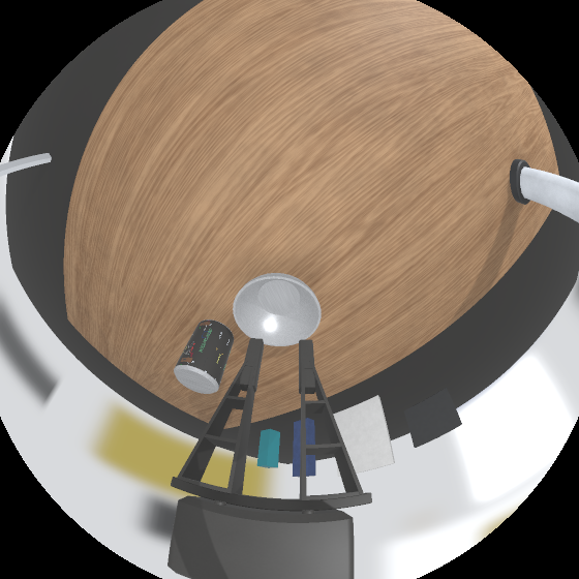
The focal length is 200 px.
[request] Of the bowl located at column 277, row 309 and the can located at column 205, row 357, which sits deeper in the scene? Reply in plain English.
[reply] The bowl.
[request] What distance is the point at column 102, row 215 from the camera at? Reply in plain English.
[reply] Approximately 22.0 cm.
[request] distance from camera to the point at column 435, row 434? Reply in plain English.
[reply] Around 143.3 cm.
[request] Quick one: the point at column 422, row 347 or the point at column 488, row 224, which is farther out from the camera? Reply in plain English.
[reply] The point at column 422, row 347, I'd say.
